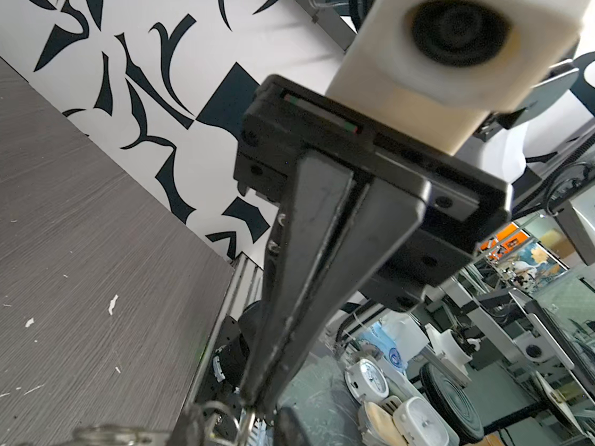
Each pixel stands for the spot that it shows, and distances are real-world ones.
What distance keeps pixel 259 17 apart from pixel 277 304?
25.56 inches

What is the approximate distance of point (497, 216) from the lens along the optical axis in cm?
13.9

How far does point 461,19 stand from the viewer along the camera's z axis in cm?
7.5

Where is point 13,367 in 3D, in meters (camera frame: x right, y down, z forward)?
(-0.289, 0.138, 0.317)

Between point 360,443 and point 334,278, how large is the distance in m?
0.677

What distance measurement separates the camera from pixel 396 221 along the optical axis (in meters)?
0.122

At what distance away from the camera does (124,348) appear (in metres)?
0.431

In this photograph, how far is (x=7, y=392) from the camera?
0.301 metres

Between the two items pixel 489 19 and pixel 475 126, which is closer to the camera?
pixel 489 19

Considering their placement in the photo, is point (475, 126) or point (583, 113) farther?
point (583, 113)

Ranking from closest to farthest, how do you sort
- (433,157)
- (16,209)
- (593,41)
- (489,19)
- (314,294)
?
(489,19) < (314,294) < (433,157) < (16,209) < (593,41)

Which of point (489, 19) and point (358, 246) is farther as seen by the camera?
point (358, 246)

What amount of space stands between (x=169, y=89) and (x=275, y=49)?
22.2cm

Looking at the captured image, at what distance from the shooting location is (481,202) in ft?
0.465

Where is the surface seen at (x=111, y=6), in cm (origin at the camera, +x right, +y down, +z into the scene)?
(-35.8, -39.0, 63.6)

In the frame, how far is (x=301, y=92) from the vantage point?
0.456ft

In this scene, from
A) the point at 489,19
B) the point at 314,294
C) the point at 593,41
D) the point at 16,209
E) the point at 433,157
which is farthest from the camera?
the point at 593,41

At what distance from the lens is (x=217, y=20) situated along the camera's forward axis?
2.115 feet

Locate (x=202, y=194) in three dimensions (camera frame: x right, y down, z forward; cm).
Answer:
(-21.4, -5.9, 77.0)

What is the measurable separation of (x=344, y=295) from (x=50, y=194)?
1.810 ft

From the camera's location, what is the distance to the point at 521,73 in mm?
76

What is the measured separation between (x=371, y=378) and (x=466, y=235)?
70.5cm

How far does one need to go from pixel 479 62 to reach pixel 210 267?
66.1 centimetres
